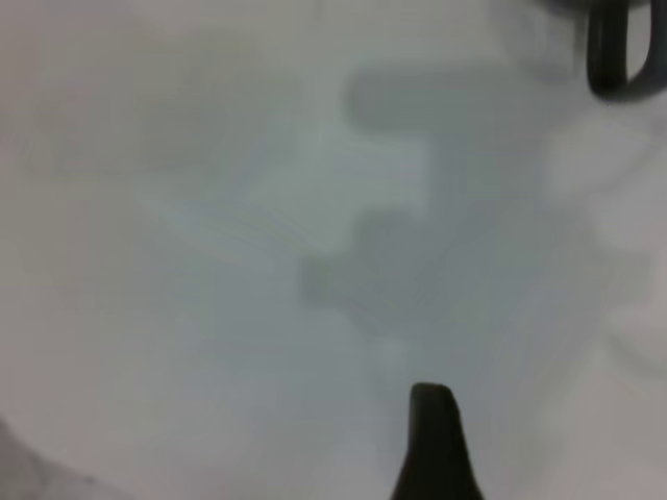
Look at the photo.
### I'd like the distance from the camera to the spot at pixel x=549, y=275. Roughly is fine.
Estimated at 29 centimeters.

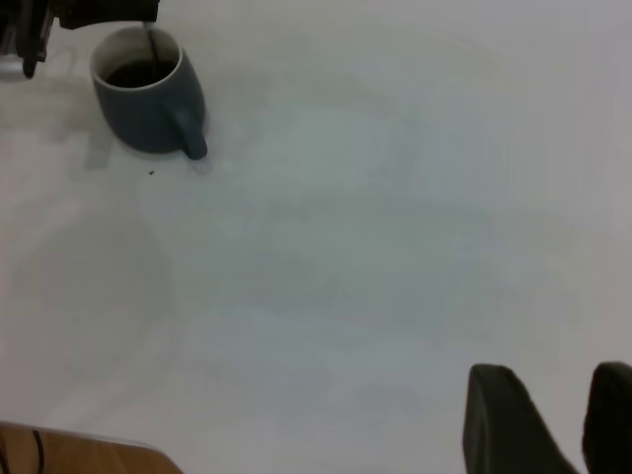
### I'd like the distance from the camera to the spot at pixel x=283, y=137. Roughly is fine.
Estimated at 60 centimeters.

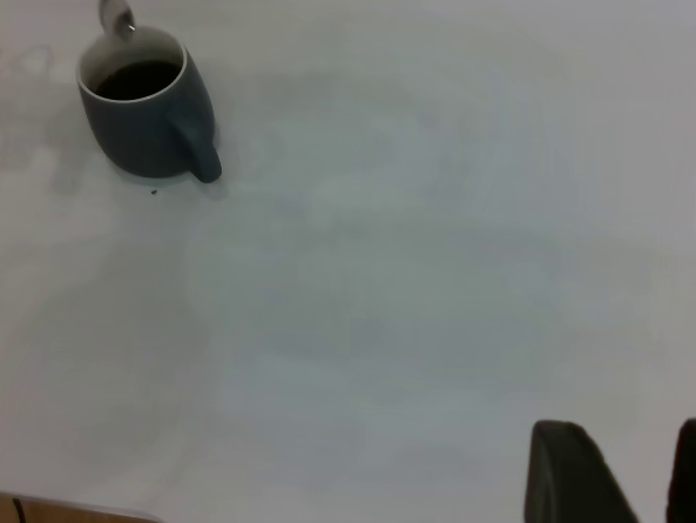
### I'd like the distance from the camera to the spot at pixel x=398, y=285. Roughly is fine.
Estimated at 54 centimeters.

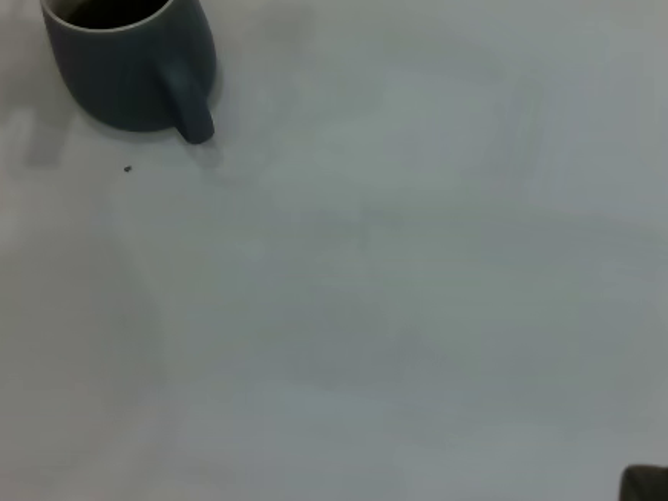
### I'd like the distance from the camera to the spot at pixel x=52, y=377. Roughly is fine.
Estimated at 51 centimeters.

